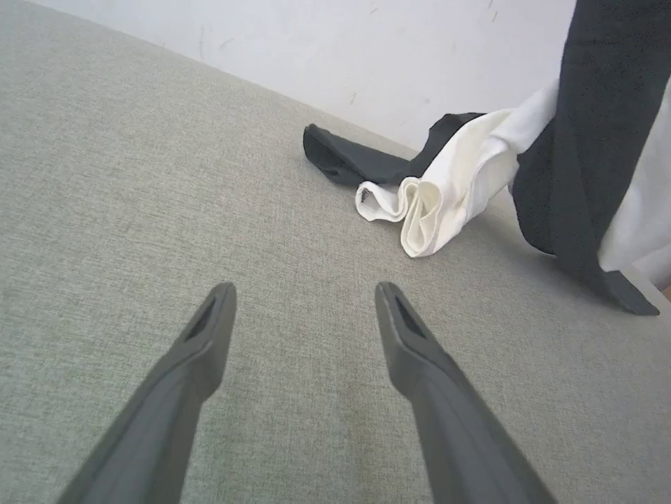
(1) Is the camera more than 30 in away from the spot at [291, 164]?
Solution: No.
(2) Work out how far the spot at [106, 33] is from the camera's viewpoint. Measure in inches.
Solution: About 13.8 in.
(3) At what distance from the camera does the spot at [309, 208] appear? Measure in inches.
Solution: Approximately 9.7 in.
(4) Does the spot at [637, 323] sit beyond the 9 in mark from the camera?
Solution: Yes.
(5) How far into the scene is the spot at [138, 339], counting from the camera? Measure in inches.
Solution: 5.8 in, roughly.
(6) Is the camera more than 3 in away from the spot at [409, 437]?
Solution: Yes.
